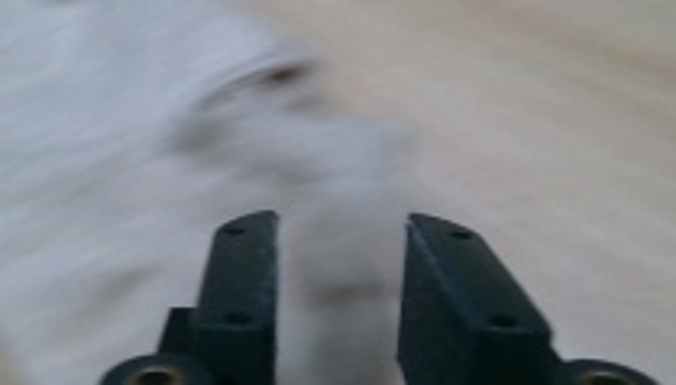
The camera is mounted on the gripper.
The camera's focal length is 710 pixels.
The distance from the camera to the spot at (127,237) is 12.1 cm.
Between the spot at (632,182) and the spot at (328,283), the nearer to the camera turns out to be the spot at (328,283).
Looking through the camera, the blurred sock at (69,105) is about 14.9 cm away.
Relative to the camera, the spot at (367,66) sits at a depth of 17.5 cm.
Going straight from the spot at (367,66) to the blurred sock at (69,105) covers 7.0 cm.
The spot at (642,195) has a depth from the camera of 14.6 cm.
